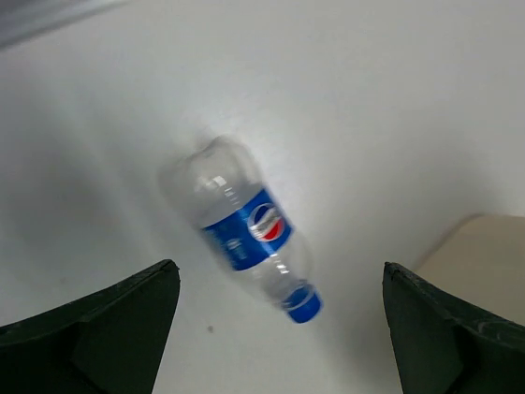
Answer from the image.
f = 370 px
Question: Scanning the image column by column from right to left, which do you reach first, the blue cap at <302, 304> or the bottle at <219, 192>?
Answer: the blue cap

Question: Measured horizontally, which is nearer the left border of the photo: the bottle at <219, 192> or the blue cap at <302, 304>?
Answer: the bottle

